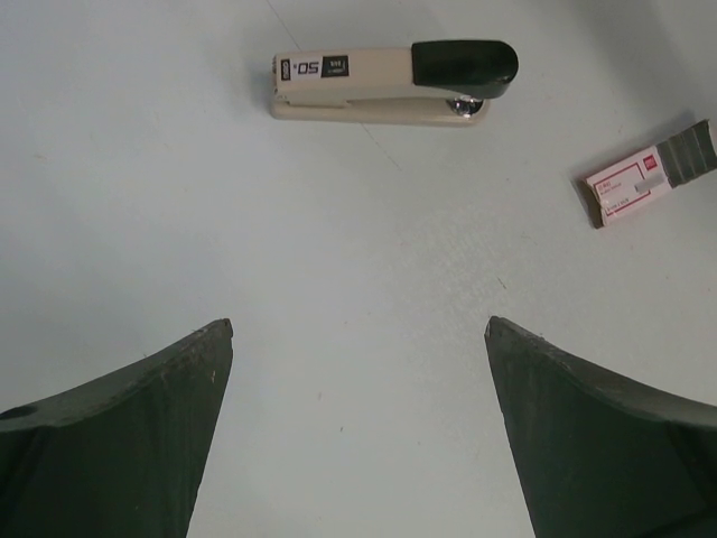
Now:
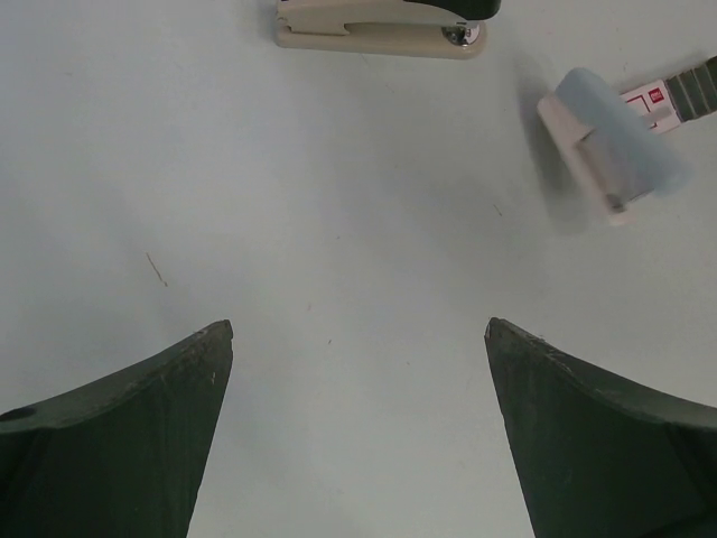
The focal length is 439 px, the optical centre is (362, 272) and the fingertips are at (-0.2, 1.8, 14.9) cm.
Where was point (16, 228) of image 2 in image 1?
out of view
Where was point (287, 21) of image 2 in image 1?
[286, 98]
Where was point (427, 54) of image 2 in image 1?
[430, 123]
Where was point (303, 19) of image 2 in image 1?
[303, 97]
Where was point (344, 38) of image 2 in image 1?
[345, 111]
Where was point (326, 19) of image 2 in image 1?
[329, 97]
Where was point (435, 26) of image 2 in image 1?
[441, 99]
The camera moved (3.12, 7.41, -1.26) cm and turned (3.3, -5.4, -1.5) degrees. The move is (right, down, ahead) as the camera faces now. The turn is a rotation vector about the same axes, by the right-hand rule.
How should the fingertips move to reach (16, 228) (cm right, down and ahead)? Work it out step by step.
Same point in image 1: out of view, so can't triangulate
Depth ≈ 27.9 cm
Right of the camera ≈ -22.3 cm
Down from the camera ≈ -2.9 cm
Offset = (right, down, depth) − fingertips = (-22.3, -2.9, 27.9) − (-0.2, 1.8, 14.9) = (-22.1, -4.7, 13.0) cm
Between the fingers? no
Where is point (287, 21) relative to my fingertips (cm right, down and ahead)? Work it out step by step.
Same point in image 1: (286, 98)
Lens distortion: small
With the camera's turn undone = (286, 98) rotated by (-3.3, 5.4, 1.5) degrees = (333, 127)
Shift in y = 127 − 21 = 106 px
Pixels from centre = 127 − 272 = -145 px
Depth = (focal length × move down − pixels from centre × move ahead) / shift = (439 × 7.41 − (-145) × (-1.26)) / 106 = (3252.99 − 182.7) / 106 = 3070.29 / 106 = 29.0 cm
Right of the camera = (x − centre x) × depth / focal length = (287 − 362) × 29.0 / 439 = -5.0 cm
Down from the camera = (y − centre y) × depth / focal length = (21 − 272) × 29.0 / 439 = -16.6 cm
Offset = (right, down, depth) − fingertips = (-5.0, -16.6, 29.0) − (-0.2, 1.8, 14.9) = (-4.8, -18.4, 14.1) cm
Between the fingers? no
